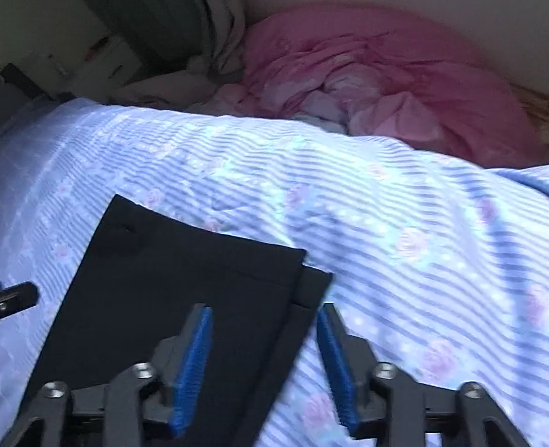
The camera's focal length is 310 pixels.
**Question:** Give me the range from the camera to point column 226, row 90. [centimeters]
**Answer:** 104 centimeters.

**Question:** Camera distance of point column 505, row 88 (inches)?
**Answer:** 23 inches.

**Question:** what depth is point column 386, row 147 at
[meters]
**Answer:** 0.23 meters.

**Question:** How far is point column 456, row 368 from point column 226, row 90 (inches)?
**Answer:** 43 inches.

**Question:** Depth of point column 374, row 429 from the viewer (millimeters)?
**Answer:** 64 millimeters.

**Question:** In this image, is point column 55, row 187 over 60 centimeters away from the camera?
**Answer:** No.

